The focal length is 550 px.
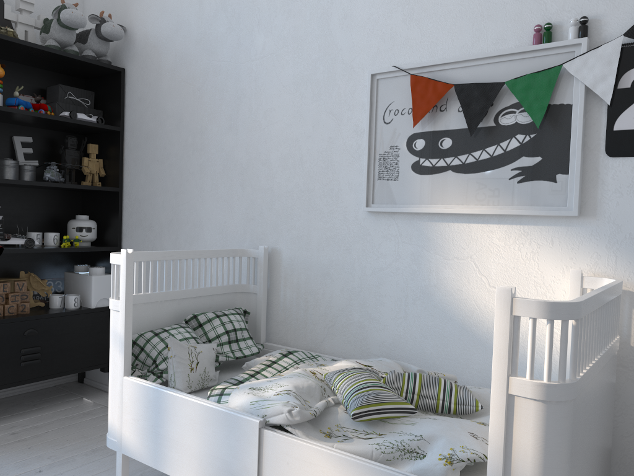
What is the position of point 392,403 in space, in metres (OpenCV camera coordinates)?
(0.18, 0.38, 1.31)

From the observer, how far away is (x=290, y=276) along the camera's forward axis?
85.9 inches

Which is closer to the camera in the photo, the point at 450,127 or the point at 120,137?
the point at 450,127

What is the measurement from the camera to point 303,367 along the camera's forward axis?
5.68 ft

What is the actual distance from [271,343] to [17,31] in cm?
191

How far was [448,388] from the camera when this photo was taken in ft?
4.67

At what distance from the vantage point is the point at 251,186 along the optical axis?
2296 mm

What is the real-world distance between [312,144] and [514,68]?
0.78 m

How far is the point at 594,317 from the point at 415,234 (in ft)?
2.61

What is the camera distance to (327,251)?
2071 millimetres

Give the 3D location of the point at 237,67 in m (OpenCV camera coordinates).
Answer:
(-0.34, -0.74, 2.34)

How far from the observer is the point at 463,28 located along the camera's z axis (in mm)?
1749

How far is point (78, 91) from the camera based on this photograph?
2.79m

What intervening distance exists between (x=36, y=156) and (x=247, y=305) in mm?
1434

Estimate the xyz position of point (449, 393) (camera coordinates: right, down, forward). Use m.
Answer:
(0.34, 0.39, 1.41)

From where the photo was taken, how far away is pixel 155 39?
2655 millimetres

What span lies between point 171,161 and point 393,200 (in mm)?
1218

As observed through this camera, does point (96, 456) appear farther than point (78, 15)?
No

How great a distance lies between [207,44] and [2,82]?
0.91 metres

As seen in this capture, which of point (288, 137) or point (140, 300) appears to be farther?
point (288, 137)

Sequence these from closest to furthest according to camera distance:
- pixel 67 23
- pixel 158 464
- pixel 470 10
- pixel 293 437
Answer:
pixel 293 437 → pixel 158 464 → pixel 470 10 → pixel 67 23

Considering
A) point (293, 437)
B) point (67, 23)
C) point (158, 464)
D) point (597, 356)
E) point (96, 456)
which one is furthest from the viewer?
point (67, 23)

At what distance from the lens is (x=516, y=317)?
1.00 m
